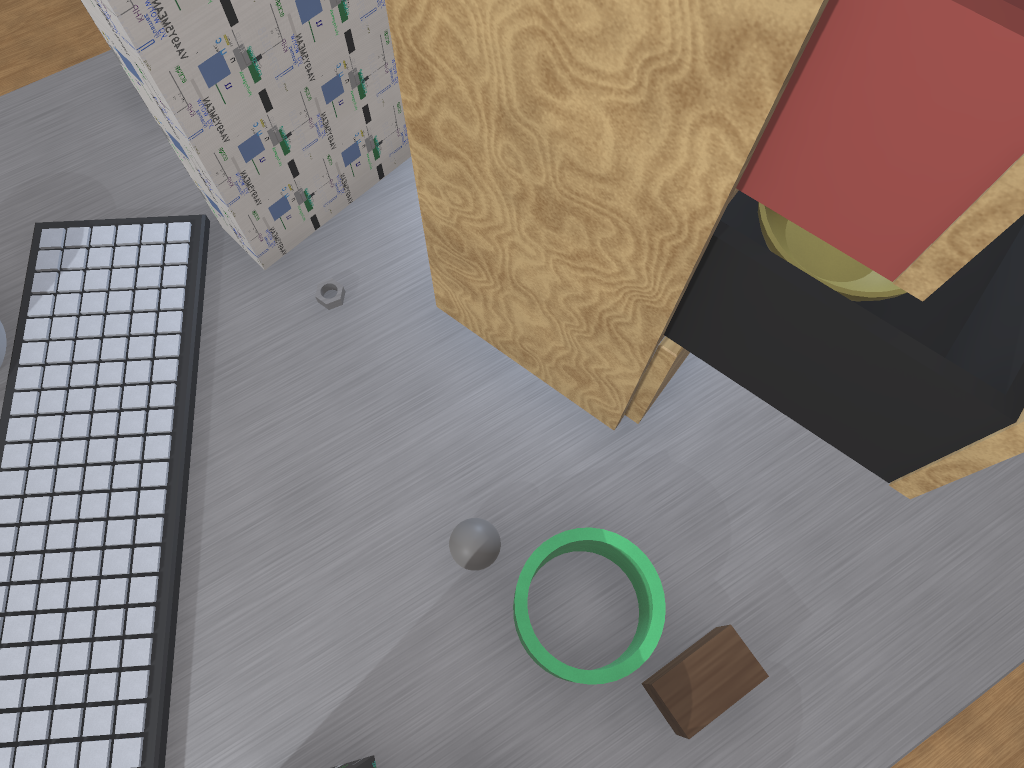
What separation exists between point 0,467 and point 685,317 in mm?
464

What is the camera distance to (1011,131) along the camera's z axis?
205 mm

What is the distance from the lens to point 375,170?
603 mm

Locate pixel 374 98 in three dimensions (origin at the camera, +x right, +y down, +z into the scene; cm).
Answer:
(-9.8, -20.4, 54.1)

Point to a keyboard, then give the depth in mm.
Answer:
(97, 489), 510 mm

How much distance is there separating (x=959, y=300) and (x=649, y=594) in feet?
0.81

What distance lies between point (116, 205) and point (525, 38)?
1.507 ft

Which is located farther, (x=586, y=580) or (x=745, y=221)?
(x=586, y=580)

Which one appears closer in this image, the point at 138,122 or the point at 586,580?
the point at 586,580

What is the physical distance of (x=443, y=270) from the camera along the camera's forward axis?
512 millimetres

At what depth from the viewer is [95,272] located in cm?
56.6

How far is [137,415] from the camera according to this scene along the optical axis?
1.729 ft

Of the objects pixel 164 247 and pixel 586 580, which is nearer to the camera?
pixel 586 580

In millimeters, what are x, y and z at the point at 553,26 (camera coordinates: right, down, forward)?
(14, -125, 265)

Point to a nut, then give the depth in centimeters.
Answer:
(327, 287), 57.8 centimeters

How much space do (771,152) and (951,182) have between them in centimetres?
5.9

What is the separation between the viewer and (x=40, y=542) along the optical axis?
0.49 meters

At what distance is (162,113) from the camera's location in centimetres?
44.7

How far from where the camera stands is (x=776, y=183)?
275 millimetres
